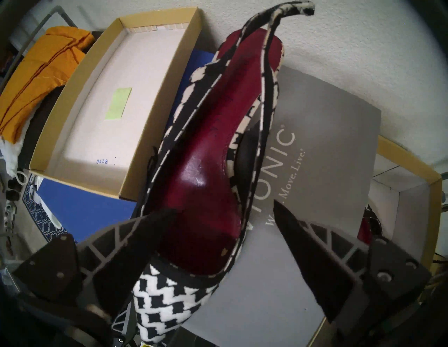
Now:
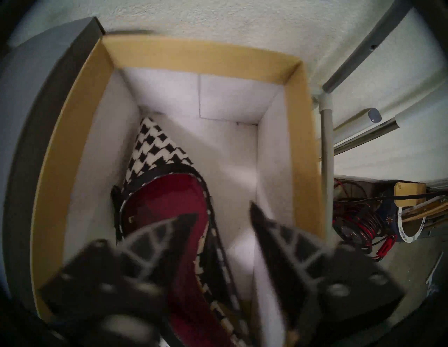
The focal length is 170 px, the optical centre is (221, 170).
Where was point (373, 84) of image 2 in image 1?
out of view
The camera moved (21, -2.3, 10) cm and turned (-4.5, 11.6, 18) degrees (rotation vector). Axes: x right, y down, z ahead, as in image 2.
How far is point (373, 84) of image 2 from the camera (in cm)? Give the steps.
In image 1: out of view, so can't triangulate
Depth by eye ≈ 20.2 cm
